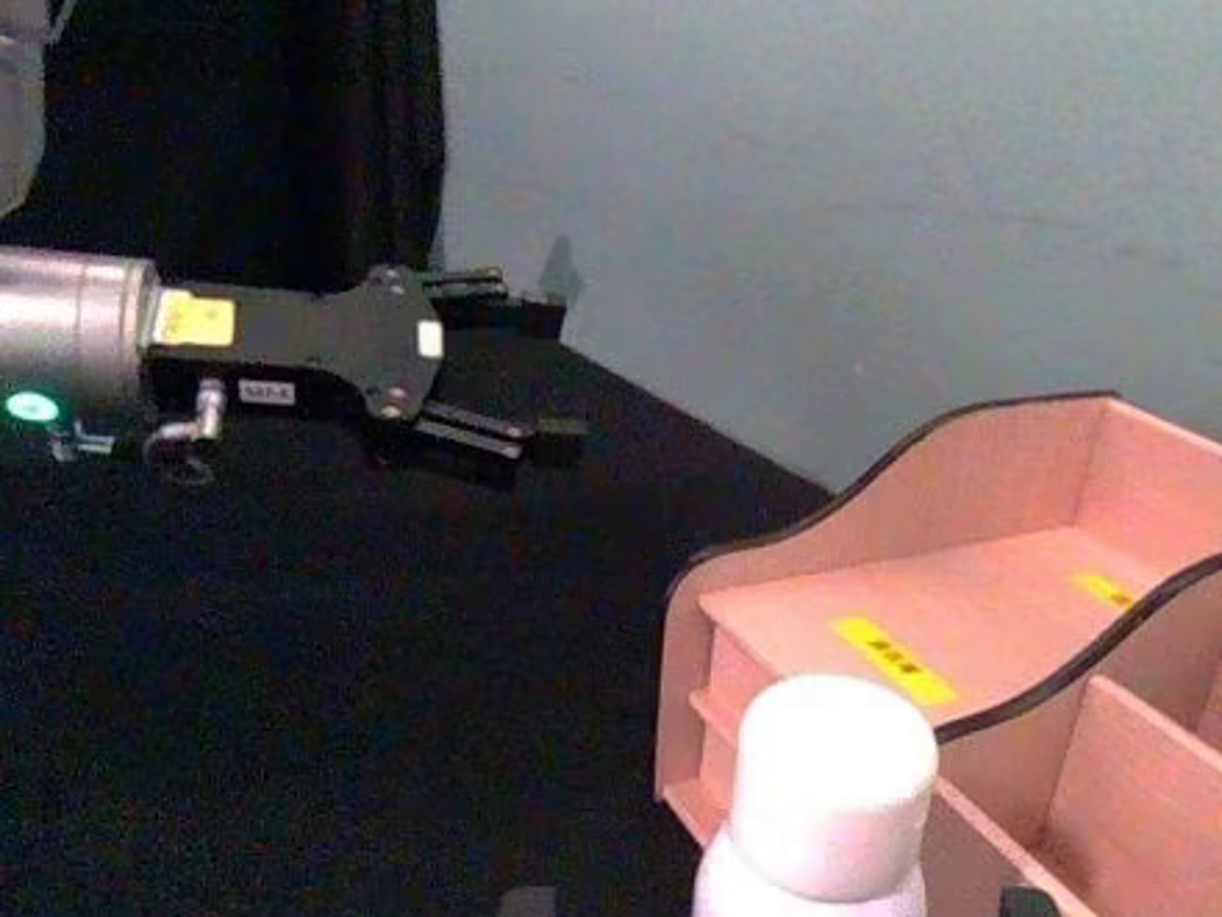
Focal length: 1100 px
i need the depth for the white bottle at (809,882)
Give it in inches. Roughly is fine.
Approximately 7 inches
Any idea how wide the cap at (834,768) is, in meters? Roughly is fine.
Approximately 0.03 meters
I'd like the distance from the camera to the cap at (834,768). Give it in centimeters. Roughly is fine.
Approximately 18 centimeters
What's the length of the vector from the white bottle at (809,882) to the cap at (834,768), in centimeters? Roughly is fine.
Approximately 2 centimeters
